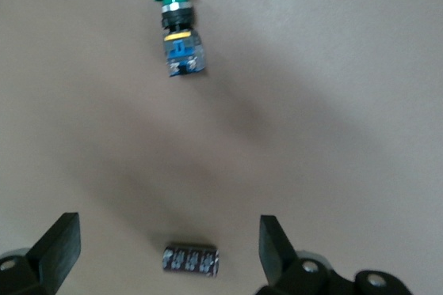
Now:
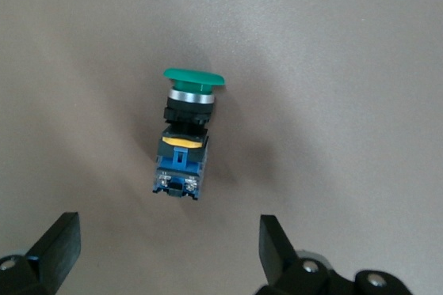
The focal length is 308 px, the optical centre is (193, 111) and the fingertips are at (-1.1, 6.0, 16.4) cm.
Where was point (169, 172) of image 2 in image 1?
[176, 59]
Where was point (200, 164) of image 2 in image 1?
[193, 47]
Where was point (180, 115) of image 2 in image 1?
[171, 20]
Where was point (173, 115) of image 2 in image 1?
[167, 22]
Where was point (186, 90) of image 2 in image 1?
[170, 2]
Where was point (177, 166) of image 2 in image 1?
[179, 54]
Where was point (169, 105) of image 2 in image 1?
[163, 17]
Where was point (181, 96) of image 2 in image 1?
[167, 8]
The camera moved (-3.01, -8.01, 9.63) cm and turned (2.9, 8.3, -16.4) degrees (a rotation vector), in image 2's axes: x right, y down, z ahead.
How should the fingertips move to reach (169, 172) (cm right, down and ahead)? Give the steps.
Same point in image 1: (176, 59)
Lens distortion: small
Corrected for the turn = (176, 59) rotated by (-2.9, -8.3, 16.4) degrees = (145, 65)
Disparity in y = 65 - 172 = -107 px
Pixels from centre = 65 - 111 = -46 px
Depth = (focal length * move down - pixels from centre * move ahead) / disparity = (308 * (-8.01) - (-46) * 9.63) / (-107) = (-2467.08 - (-442.98)) / (-107) = -2024.1 / (-107) = 18.9 cm
Right of the camera = (x - centre x) * depth / focal length = (169 - 193) * 18.9 / 308 = -1.5 cm
Down from the camera = (y - centre y) * depth / focal length = (172 - 111) * 18.9 / 308 = 3.7 cm
From the fingertips = (right, down, depth) - fingertips = (-1.5, 3.7, 18.9) - (-1.1, 6.0, 16.4) = (-0.4, -2.3, 2.5) cm
Between the fingers? no
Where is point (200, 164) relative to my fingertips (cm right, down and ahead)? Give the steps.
Same point in image 1: (193, 47)
Lens distortion: small
Corrected for the turn = (193, 47) rotated by (-2.9, -8.3, 16.4) degrees = (165, 59)
Disparity in y = 59 - 164 = -105 px
Pixels from centre = 59 - 111 = -52 px
Depth = (focal length * move down - pixels from centre * move ahead) / disparity = (308 * (-8.01) - (-52) * 9.63) / (-105) = (-2467.08 - (-500.76)) / (-105) = -1966.32 / (-105) = 18.7 cm
Right of the camera = (x - centre x) * depth / focal length = (200 - 193) * 18.7 / 308 = 0.4 cm
Down from the camera = (y - centre y) * depth / focal length = (164 - 111) * 18.7 / 308 = 3.2 cm
From the fingertips = (right, down, depth) - fingertips = (0.4, 3.2, 18.7) - (-1.1, 6.0, 16.4) = (1.5, -2.8, 2.3) cm
Between the fingers? no
